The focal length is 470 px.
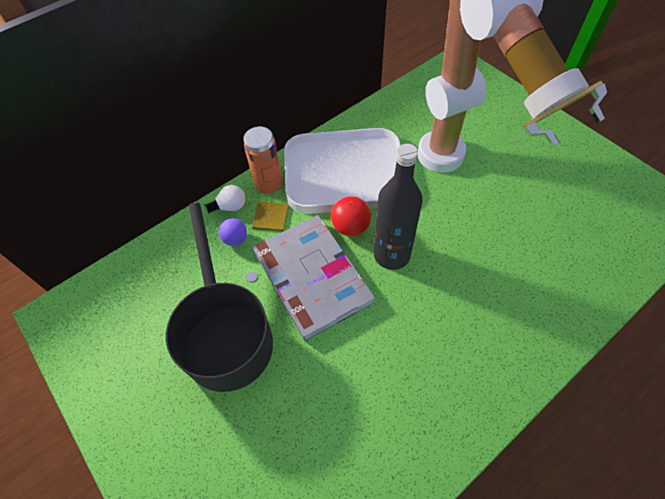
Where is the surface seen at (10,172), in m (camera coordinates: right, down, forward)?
(-0.709, -0.169, 1.045)

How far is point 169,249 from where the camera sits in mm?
992

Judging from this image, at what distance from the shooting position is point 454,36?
2.716 ft

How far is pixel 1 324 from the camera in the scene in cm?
170.1

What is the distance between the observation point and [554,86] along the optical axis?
657mm

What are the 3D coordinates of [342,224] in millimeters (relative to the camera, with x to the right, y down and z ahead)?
(19, -49, 943)

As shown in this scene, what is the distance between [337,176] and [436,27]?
1.840 metres

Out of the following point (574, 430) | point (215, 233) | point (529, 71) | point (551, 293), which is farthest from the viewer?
point (574, 430)

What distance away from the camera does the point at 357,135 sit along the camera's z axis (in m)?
1.127

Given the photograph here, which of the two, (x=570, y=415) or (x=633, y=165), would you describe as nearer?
(x=633, y=165)

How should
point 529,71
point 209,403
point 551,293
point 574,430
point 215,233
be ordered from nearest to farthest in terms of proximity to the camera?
point 529,71, point 209,403, point 551,293, point 215,233, point 574,430

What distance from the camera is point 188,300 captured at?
836 mm

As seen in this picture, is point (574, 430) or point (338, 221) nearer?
point (338, 221)

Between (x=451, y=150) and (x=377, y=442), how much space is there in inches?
24.58

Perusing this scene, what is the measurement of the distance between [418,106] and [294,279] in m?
0.573

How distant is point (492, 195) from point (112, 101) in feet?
2.902

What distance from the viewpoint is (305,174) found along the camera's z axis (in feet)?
3.548

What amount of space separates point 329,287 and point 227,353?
0.224 metres

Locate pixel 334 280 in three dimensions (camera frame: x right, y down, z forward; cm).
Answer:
(0.4, 6.0, 91.4)

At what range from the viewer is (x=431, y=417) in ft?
2.627

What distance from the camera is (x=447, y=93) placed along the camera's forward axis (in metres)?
0.897

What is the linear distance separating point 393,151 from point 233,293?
20.02 inches
